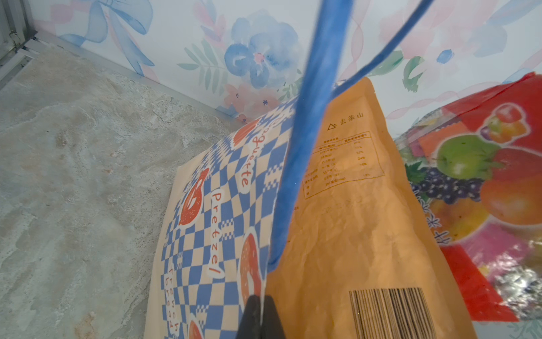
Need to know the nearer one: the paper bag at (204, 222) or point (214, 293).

Measured from the camera, the closer of the paper bag at (204, 222) and point (214, 293) is point (214, 293).

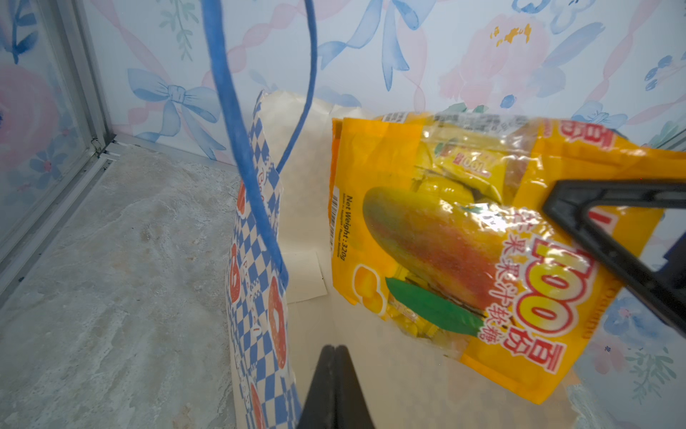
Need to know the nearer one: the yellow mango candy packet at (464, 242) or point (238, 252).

Measured from the camera, the closer of the yellow mango candy packet at (464, 242) and point (238, 252) is the yellow mango candy packet at (464, 242).

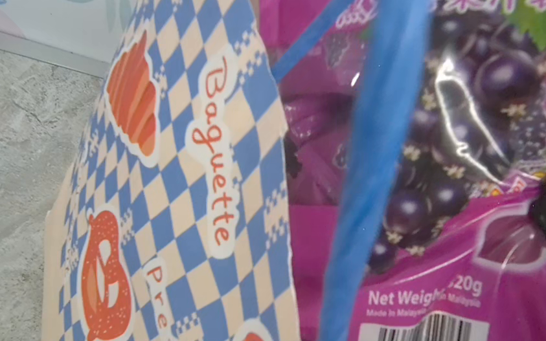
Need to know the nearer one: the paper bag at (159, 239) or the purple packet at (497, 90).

Measured from the camera, the closer of the paper bag at (159, 239) and the purple packet at (497, 90) is the purple packet.

